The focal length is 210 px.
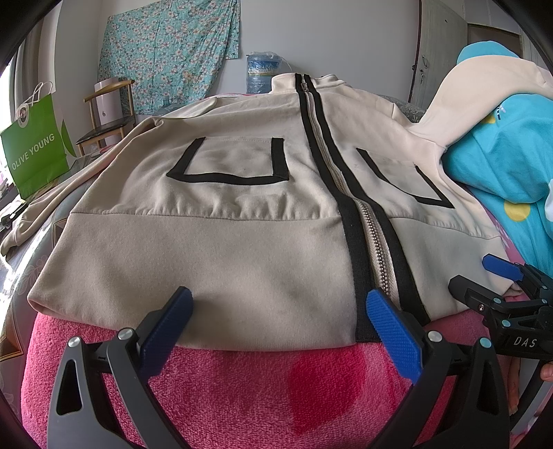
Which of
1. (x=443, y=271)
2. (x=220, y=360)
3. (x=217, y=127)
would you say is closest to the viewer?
(x=220, y=360)

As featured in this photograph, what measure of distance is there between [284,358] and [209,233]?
0.308 feet

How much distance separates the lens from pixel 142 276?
116 millimetres

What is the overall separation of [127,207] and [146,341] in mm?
140

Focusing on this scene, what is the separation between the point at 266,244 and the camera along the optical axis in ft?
0.459

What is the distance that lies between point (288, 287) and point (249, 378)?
0.058 meters

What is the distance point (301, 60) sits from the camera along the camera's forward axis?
133.0 centimetres

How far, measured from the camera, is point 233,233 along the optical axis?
14.4 centimetres

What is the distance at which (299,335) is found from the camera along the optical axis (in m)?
0.106

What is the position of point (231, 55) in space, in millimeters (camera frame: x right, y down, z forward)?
(-362, -1387, 1265)

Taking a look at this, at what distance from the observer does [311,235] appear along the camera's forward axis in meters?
0.145

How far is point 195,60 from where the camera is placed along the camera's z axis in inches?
49.03

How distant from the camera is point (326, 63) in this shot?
1.336 m

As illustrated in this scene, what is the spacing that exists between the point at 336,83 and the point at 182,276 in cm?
51.0

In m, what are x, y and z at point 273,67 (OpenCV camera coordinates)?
(-0.024, -1.159, 1.210)

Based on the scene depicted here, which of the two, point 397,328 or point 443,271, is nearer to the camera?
point 397,328

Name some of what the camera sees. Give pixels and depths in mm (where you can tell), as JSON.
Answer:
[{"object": "pink blanket", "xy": [241, 387]}, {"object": "jacket", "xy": [221, 242], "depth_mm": 139}]

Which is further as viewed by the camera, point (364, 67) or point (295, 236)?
point (364, 67)
